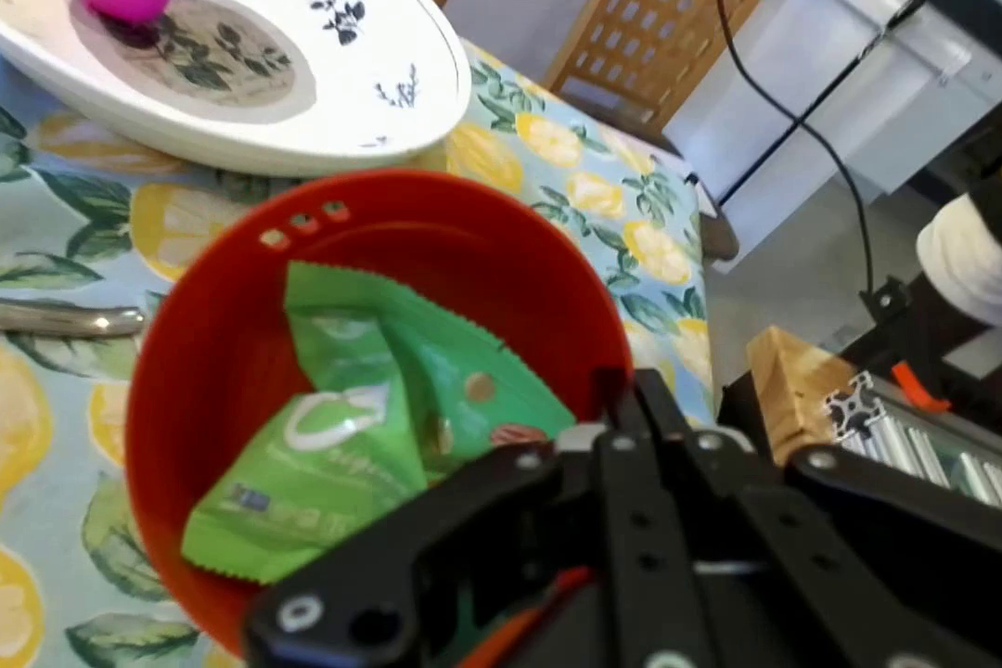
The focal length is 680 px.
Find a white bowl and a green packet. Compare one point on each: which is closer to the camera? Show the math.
White bowl: at (264, 86), depth ~ 46.9 cm
Green packet: at (425, 397), depth ~ 17.3 cm
Depths: 17.3 < 46.9
Closer to the camera: green packet
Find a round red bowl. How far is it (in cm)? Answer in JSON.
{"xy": [425, 228], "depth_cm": 19.0}
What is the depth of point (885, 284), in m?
0.52
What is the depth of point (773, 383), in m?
0.50
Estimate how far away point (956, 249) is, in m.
1.17
